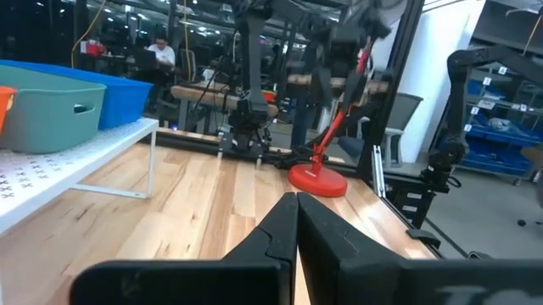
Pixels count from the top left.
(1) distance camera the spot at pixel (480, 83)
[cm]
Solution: Somewhere near 453 centimetres.
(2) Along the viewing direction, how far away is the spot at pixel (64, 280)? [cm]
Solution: It's about 29 centimetres away.
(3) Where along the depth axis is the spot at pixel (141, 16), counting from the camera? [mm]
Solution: It's about 3914 millimetres away.
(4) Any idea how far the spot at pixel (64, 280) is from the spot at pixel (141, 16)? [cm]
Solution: Straight line: 453 centimetres.
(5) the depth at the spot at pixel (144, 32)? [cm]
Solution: Roughly 397 centimetres.
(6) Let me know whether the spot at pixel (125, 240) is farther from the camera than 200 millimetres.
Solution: Yes
